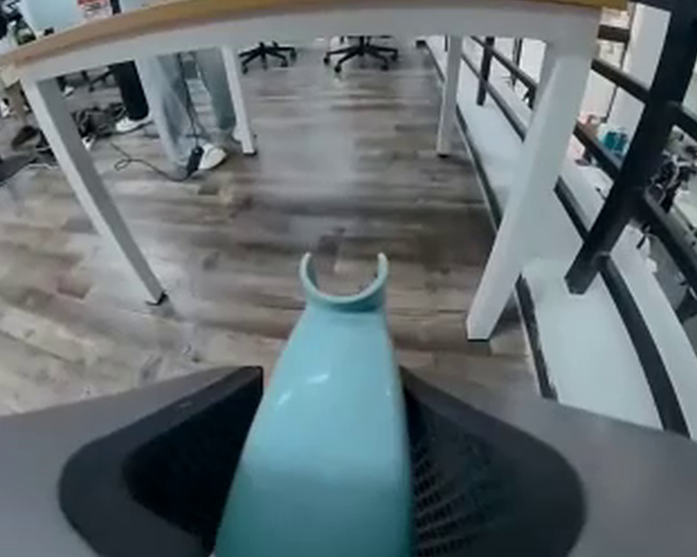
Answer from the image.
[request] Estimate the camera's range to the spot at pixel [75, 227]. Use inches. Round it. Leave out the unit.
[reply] 46
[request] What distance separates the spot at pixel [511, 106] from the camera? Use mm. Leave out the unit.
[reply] 1282
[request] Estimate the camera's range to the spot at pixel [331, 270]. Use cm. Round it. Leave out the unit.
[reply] 102
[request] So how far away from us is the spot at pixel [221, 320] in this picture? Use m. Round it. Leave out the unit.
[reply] 0.91
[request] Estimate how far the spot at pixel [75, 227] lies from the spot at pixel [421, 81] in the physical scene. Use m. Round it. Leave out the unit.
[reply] 2.31
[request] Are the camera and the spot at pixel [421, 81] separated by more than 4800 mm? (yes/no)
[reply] No.
